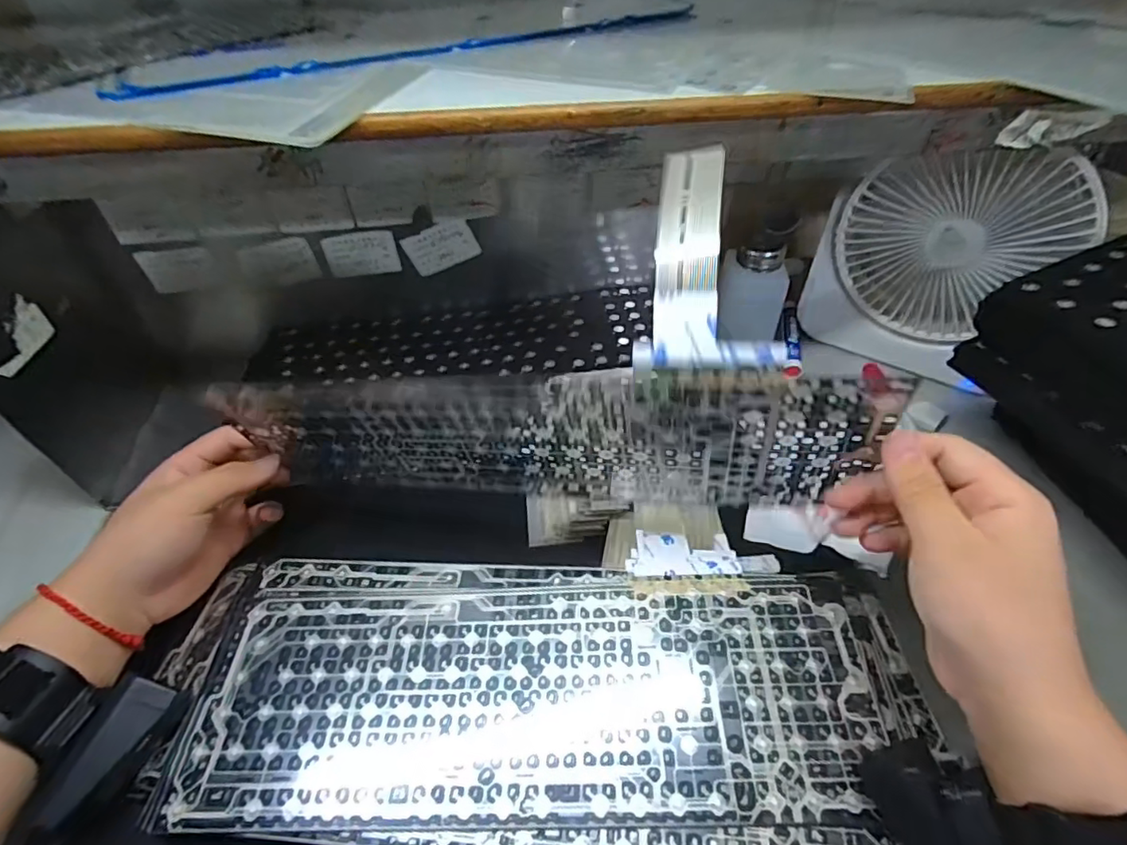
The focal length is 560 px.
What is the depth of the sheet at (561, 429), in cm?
32.2
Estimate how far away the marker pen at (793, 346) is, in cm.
52.0
